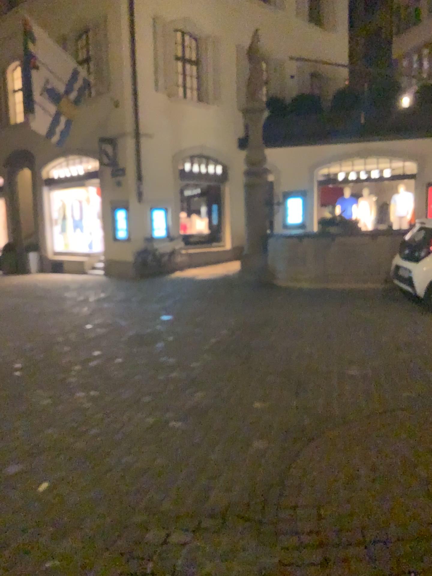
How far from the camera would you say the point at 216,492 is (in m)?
2.73

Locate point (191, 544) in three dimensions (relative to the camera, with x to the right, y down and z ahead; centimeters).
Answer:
(-11, 125, 232)

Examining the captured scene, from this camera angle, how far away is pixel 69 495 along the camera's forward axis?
273 cm

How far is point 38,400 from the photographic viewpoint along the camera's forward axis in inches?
163

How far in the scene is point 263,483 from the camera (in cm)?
281

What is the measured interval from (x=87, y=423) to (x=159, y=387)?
0.87m

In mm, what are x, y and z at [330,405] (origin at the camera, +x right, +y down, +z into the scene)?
(929, 990, 3906)

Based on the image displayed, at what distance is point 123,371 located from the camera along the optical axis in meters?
4.82

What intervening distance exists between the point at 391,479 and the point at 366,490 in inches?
7.6

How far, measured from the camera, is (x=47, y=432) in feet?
11.6

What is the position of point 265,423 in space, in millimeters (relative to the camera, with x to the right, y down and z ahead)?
(374, 1048, 3609)

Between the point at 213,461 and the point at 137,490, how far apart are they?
0.53m

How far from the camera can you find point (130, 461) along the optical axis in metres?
3.08

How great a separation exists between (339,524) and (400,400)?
1.76 metres

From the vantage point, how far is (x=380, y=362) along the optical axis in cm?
492

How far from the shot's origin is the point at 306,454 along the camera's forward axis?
123 inches
